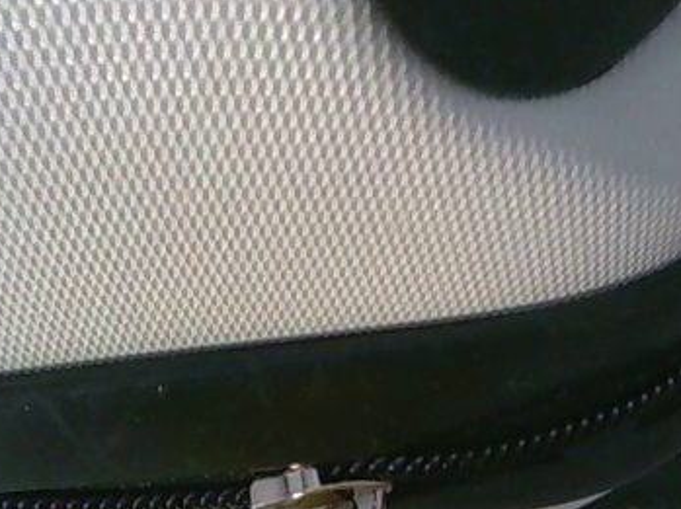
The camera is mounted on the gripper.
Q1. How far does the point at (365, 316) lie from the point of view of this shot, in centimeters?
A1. 6.9 centimeters

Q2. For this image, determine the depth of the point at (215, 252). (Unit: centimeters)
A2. 6.4 centimeters

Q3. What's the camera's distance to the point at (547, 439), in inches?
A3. 3.0 inches

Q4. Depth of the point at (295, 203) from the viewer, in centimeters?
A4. 6.2 centimeters

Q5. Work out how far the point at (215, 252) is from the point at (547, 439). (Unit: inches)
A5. 1.5 inches

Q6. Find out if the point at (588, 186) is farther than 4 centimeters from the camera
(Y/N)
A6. Y

